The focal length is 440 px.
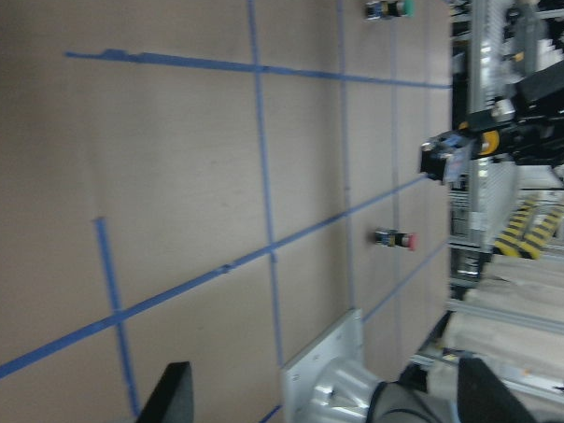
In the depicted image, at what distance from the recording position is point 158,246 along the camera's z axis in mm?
448

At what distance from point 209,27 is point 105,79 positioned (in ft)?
0.474

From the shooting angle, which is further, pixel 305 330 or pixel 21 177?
pixel 305 330

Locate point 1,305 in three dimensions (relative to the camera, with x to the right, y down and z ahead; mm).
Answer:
(-210, 71, 331)

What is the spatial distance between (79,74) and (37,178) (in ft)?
0.303

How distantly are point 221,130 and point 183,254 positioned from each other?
14.8 centimetres

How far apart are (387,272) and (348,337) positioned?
0.232 m

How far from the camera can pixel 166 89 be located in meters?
0.435

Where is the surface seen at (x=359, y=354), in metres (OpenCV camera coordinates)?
(0.157, 0.288, 0.876)

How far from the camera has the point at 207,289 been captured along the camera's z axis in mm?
516

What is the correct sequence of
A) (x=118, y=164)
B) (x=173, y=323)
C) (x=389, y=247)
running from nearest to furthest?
1. (x=118, y=164)
2. (x=173, y=323)
3. (x=389, y=247)

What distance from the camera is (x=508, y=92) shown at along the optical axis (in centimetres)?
47.2

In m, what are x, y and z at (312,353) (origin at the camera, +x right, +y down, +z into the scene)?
(0.050, 0.234, 0.721)

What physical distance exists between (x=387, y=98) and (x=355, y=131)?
0.496 ft

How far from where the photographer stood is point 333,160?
0.733m

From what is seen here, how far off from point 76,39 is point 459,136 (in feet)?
1.461

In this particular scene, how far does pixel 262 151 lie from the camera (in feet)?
1.883

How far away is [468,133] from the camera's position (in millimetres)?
543

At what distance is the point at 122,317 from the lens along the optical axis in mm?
420

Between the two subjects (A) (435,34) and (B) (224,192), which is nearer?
(B) (224,192)

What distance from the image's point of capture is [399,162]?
97.9cm

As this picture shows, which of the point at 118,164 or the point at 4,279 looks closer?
the point at 4,279

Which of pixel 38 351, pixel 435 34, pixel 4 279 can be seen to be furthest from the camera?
pixel 435 34
